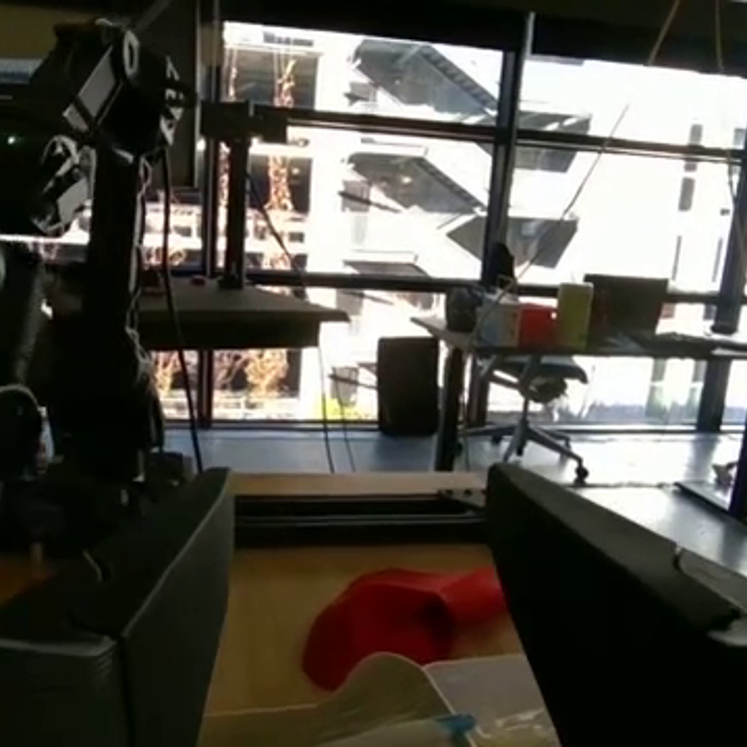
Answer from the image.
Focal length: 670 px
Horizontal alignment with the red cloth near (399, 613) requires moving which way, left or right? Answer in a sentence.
Aligning the TCP with the red cloth near (399, 613) requires a shift to the right.
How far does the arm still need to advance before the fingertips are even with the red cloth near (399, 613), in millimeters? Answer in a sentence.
The gripper's remaining advance to be level with the red cloth near (399, 613) is 271 millimeters.
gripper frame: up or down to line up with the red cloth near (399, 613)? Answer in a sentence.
In the gripper frame, pointing straight at the red cloth near (399, 613) requires the gripper to move down.
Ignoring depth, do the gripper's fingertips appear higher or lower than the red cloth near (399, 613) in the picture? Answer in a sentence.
In the picture, the gripper's fingertips appear higher than the red cloth near (399, 613).
